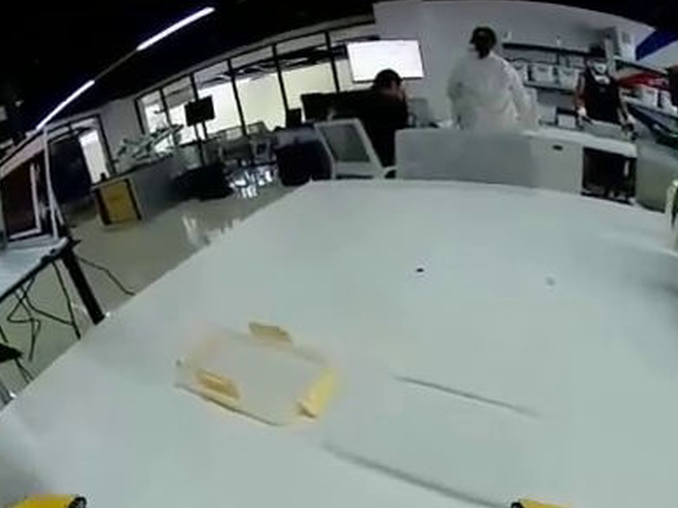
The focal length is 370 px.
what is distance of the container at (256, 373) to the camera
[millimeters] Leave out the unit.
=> 391
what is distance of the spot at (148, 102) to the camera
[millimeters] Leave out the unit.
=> 5148
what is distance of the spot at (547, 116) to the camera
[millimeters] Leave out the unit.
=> 3738
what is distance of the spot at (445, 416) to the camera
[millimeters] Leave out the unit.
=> 307
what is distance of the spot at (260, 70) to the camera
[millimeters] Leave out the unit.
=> 4989
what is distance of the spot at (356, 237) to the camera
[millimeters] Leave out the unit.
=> 735
